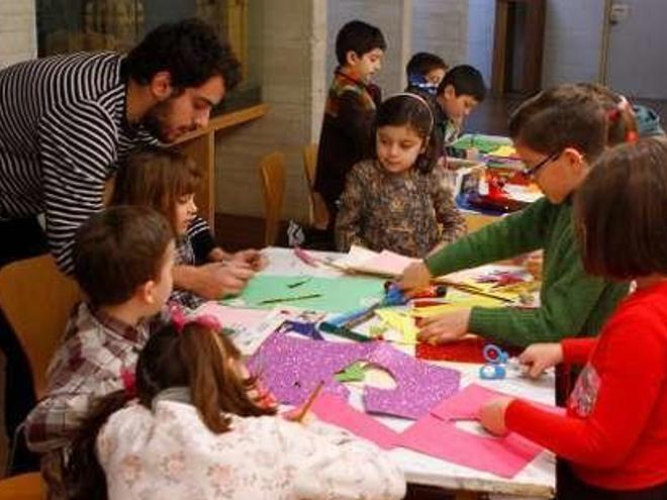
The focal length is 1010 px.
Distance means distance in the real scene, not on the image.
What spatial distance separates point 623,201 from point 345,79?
9.43ft

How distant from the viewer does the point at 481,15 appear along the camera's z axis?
11341mm

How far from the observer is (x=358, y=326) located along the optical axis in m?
2.31

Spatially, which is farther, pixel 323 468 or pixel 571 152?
pixel 571 152

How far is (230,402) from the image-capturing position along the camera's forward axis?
1.51 meters

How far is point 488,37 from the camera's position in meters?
11.4

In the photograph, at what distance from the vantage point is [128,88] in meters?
2.38

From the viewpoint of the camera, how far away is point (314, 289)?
2.57m

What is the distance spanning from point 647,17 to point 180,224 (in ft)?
32.6

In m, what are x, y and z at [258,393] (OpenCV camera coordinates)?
(-0.12, 0.24, 1.67)

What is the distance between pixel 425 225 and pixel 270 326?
42.3 inches

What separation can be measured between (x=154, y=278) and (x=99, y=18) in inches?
97.5

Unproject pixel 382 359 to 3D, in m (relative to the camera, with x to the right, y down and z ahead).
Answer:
(0.10, 0.23, 2.10)

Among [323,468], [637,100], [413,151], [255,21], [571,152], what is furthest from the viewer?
[637,100]

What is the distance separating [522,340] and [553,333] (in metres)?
0.07

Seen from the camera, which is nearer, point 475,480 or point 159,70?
point 475,480

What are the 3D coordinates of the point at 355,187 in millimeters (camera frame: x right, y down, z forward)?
(70, -200, 3222)

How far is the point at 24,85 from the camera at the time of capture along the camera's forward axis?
7.84 feet

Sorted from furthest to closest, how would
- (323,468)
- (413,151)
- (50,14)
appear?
(50,14) > (413,151) > (323,468)

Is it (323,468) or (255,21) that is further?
(255,21)

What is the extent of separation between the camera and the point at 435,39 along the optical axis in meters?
7.93

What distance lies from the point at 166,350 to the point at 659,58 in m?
10.9

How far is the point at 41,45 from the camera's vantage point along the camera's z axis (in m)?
3.77
